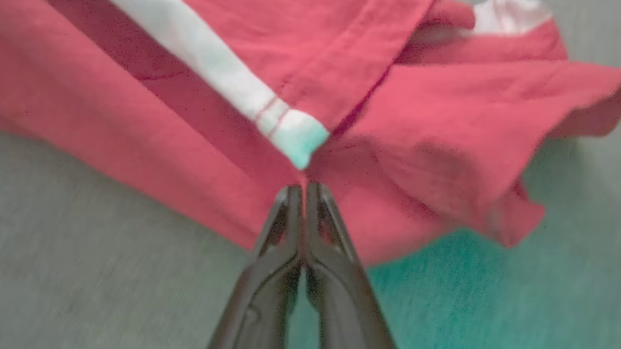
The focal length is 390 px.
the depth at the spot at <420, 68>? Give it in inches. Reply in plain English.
The spot at <420, 68> sits about 4.9in away.
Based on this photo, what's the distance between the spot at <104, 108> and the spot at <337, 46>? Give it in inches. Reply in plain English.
Somewhere around 3.0in.
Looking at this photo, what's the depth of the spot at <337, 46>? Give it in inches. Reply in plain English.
The camera is 5.0in from the spot at <337, 46>.
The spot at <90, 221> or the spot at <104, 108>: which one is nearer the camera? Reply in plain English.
Looks like the spot at <104, 108>.
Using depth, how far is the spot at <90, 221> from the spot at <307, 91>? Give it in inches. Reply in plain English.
Somewhere around 3.7in.
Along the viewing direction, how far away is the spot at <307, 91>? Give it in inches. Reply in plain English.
About 4.7in from the camera.
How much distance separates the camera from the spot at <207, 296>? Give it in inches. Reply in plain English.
Roughly 4.9in from the viewpoint.
